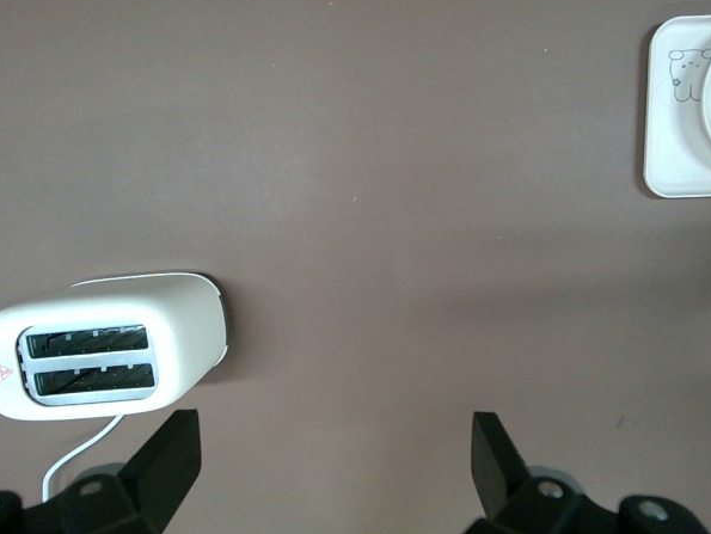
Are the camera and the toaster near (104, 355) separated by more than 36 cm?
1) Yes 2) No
1
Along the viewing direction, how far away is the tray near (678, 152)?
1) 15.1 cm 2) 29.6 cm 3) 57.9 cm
3
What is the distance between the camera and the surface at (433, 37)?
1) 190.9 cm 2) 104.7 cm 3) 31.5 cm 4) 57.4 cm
4
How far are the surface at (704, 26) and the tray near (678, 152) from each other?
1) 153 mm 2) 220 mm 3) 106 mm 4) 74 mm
1
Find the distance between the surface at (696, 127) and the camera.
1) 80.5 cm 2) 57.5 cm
2
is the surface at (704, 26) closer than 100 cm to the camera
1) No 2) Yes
2
